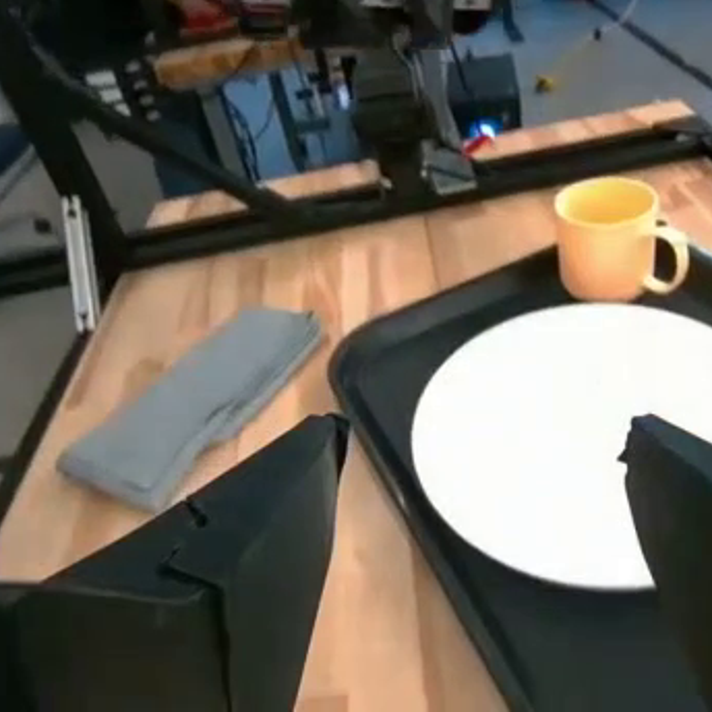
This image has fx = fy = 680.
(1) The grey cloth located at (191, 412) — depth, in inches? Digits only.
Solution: 22.4
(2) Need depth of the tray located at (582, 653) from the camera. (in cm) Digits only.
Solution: 36.7
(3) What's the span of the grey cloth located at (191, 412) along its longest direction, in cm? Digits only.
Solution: 23.4
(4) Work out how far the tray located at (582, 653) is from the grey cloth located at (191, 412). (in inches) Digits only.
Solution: 14.4
